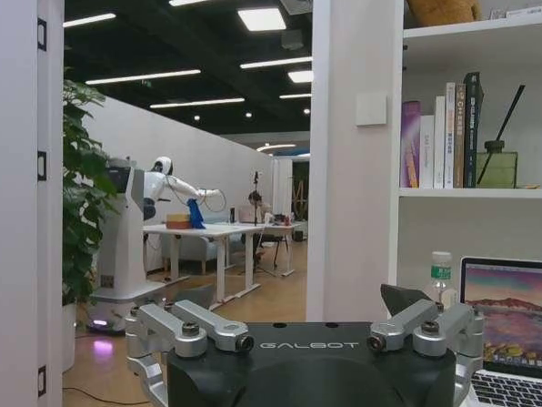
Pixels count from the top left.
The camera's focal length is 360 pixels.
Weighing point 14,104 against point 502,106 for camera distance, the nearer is point 502,106.
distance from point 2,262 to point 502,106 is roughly 178.6cm
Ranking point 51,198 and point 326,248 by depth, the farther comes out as point 51,198.
